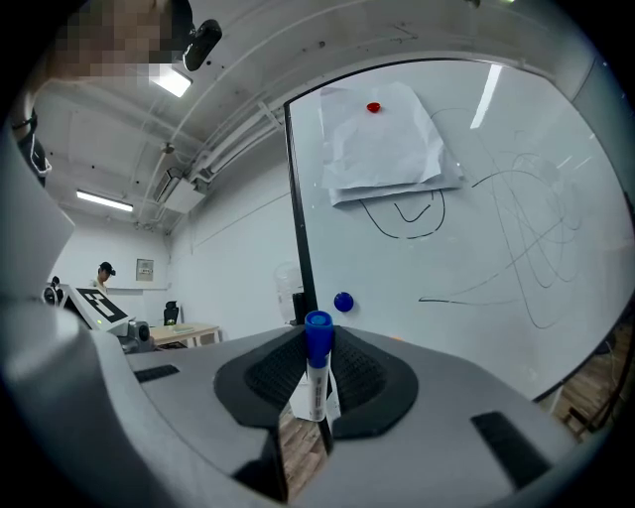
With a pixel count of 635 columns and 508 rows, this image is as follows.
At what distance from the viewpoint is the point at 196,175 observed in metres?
1.72

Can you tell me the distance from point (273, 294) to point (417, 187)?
147.9 centimetres

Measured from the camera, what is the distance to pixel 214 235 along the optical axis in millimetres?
2090

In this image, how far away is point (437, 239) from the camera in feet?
0.58

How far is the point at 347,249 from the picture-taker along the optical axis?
229mm

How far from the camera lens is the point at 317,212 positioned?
0.846 feet

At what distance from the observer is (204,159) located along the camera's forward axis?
1.62 metres

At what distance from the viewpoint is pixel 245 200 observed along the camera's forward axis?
1862 millimetres

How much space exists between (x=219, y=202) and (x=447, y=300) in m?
2.87

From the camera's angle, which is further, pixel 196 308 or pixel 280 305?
pixel 196 308

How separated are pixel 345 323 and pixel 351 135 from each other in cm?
34.3

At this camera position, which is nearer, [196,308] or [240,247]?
[240,247]

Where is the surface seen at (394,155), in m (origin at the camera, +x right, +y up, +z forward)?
(0.126, 0.163, 0.208)

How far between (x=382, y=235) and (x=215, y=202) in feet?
9.52

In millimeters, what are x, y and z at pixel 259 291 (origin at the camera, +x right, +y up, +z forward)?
(-641, -416, 1521)

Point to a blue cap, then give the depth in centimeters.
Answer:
(317,362), 9.9 centimeters

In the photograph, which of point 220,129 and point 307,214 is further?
point 220,129

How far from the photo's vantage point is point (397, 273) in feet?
0.64
